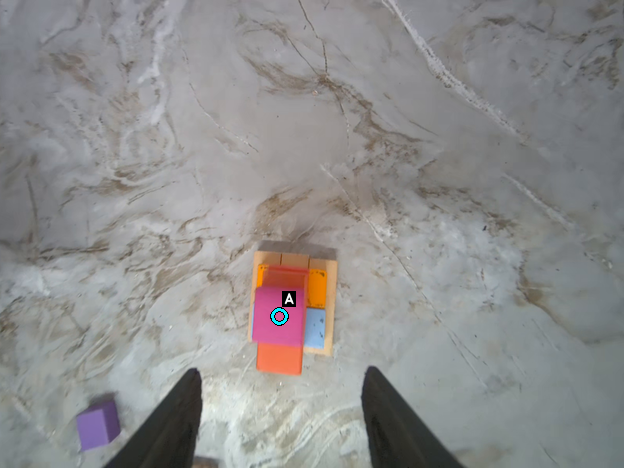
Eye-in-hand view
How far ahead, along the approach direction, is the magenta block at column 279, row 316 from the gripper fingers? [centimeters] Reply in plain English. About 5 cm, forward only.
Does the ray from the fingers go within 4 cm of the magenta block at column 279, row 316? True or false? True
